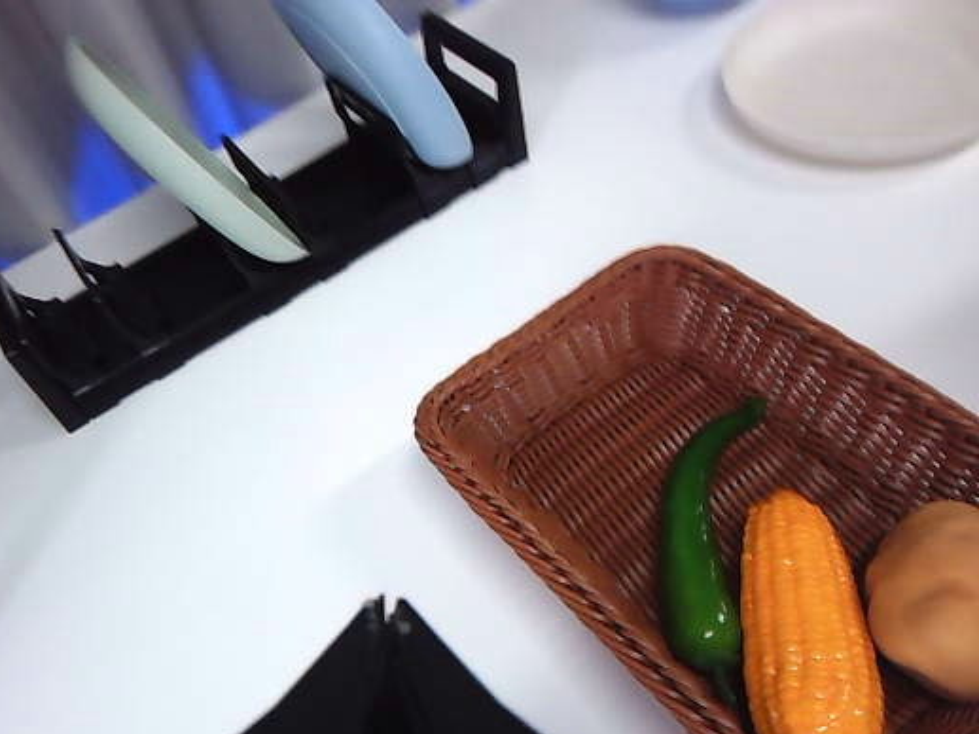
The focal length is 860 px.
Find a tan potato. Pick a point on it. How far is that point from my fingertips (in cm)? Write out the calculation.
Where the fingertips would meet: at (386, 628), depth ≈ 13.3 cm
Tan potato: at (926, 598), depth ≈ 33.4 cm
Forward = object depth - fingertip depth = 33.4 - 13.3 = 20.1 cm
Right of the fingertips ≈ 20.8 cm
Down from the fingertips ≈ 2.9 cm
Straight-line distance = sqrt(forward^2 + right^2 + down^2) = sqrt(20.1^2 + 20.8^2 + 2.9^2) = 29.1 cm
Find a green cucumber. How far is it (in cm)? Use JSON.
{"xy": [695, 547], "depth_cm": 40.6}
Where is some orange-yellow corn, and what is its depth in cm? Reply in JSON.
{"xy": [803, 632], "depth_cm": 35.1}
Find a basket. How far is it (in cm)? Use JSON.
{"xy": [714, 398], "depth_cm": 48.9}
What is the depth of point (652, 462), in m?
0.474
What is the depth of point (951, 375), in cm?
47.7
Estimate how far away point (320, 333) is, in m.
0.621
